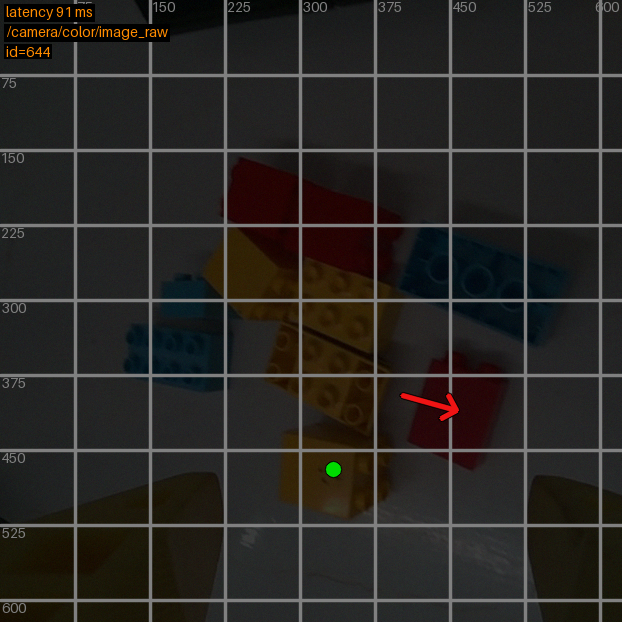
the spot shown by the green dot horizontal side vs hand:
Left.
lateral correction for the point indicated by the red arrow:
Right.
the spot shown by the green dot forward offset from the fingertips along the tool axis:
10.9 centimetres.
